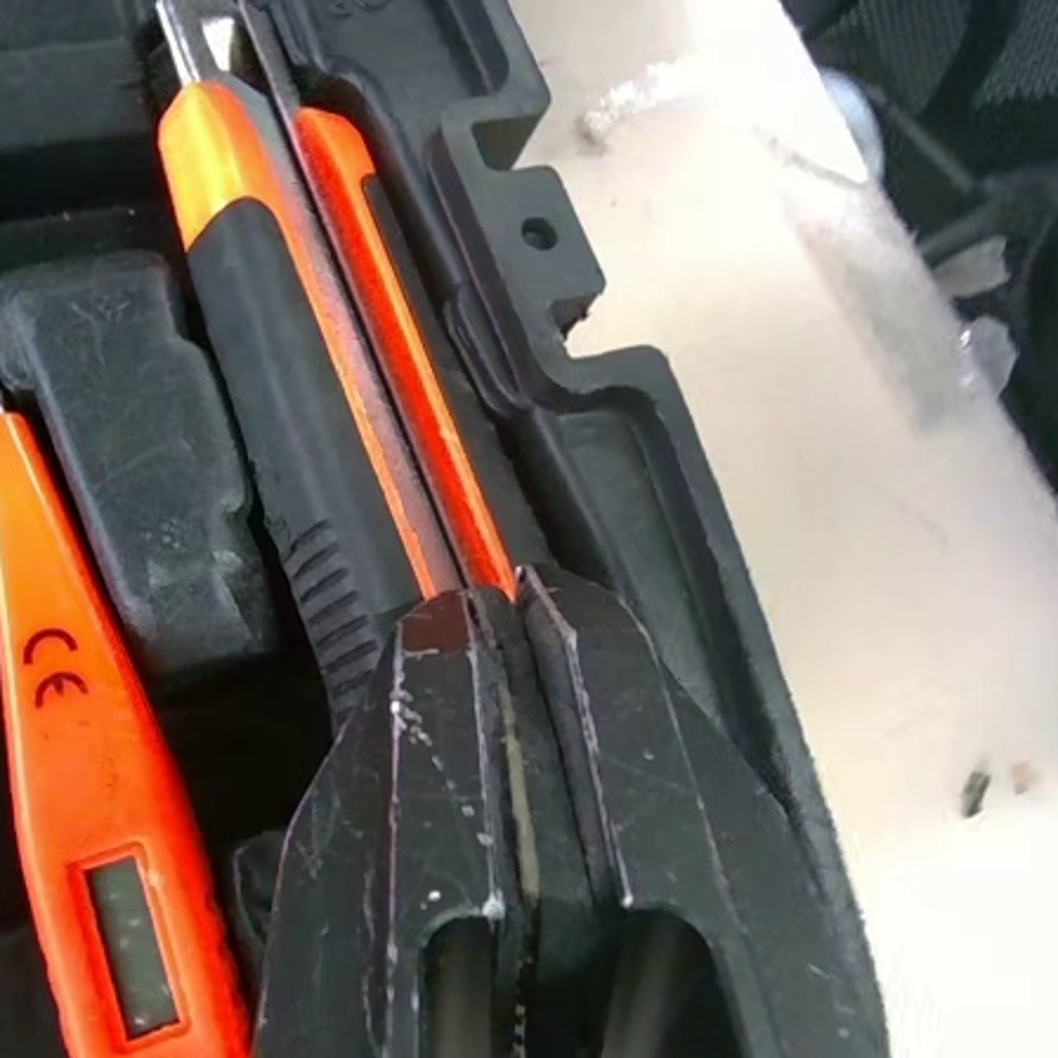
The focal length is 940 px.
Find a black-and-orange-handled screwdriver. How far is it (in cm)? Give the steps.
Position in the image: (353, 520)
Edges: (223, 370), (358, 321)
Size in pixels = √((358 − 223)² + (370 − 321)²) = 144 px
Physical size ≈ 1.7 cm
Distance from the camera = focal length × physical size / size in pixels = 940 × 1.7 / 144 = 11.1 cm
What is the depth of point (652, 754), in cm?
6.5
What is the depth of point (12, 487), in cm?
10.3
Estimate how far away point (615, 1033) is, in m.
0.060
